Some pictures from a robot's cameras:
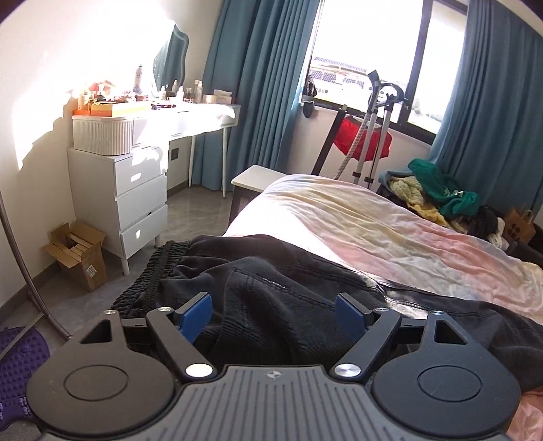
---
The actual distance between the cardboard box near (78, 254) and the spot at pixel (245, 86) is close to 1.65 m.
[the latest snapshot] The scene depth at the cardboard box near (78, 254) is 0.94 m.
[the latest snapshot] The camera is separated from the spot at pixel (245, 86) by 1.74 m.
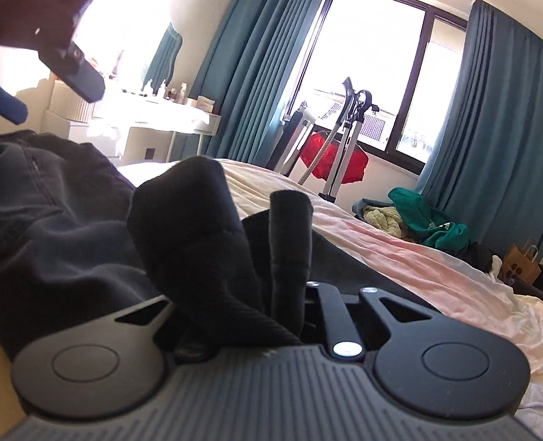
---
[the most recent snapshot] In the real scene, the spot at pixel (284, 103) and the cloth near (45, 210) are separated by 1.88 m, point to point.
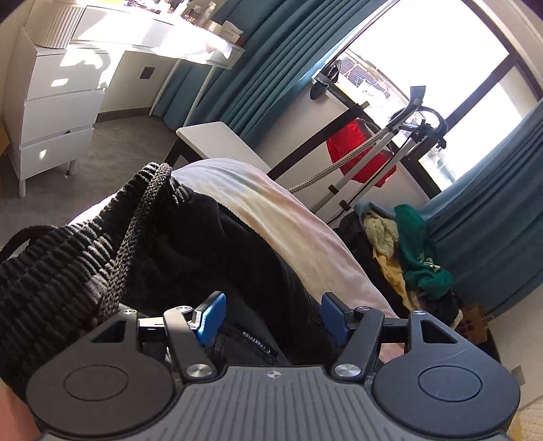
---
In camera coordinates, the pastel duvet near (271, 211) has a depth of 0.42 m.
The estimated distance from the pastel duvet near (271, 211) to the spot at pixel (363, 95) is 1.52 m.
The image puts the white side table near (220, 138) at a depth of 1.06 m.
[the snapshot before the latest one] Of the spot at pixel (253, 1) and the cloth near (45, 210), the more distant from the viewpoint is the spot at pixel (253, 1).
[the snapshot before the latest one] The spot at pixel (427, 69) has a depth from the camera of 1.54 m.
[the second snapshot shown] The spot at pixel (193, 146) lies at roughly 2.04 m from the camera.
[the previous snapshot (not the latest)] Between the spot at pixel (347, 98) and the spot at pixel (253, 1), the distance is 1.39 m.
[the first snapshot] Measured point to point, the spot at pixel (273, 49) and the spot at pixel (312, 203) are 1.58 m apart.
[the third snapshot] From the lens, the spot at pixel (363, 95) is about 1.47 m away.
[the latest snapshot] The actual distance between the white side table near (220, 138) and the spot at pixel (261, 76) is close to 0.63 m.
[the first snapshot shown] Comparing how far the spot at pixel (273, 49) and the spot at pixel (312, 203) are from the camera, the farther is the spot at pixel (273, 49).
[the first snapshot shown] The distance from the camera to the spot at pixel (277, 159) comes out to 1.90 m.
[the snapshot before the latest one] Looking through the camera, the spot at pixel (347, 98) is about 1.25 m away.
